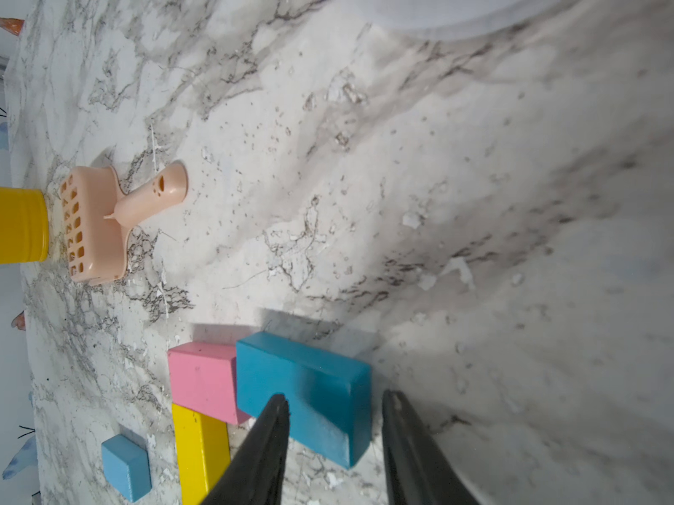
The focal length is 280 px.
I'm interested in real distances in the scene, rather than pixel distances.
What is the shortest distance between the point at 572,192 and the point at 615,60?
0.028 metres

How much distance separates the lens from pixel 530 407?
0.259ft

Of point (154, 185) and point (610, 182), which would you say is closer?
point (610, 182)

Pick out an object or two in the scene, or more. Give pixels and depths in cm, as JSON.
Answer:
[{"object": "teal rectangular block", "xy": [273, 367], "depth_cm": 11.1}, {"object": "pink block", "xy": [203, 380], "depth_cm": 14.1}]

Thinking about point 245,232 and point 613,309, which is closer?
point 613,309

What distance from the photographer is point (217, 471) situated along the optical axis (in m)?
0.150

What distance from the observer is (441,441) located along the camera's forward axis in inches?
3.64

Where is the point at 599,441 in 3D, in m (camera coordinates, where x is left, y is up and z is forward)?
(-0.064, -0.043, 0.072)

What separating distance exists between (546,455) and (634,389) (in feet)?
0.088

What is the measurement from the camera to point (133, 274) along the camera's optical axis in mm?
214

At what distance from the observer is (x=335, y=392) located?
0.313ft

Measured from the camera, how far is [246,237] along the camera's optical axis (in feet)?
0.457

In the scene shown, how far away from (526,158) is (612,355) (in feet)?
0.161

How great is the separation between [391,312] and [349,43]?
3.59 inches

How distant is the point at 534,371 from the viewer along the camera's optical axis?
0.256 feet

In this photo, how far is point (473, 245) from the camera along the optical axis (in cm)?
8.4

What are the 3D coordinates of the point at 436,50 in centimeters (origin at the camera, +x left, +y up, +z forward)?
(-3.0, 5.7, 8.7)

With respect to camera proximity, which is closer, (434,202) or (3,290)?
(434,202)
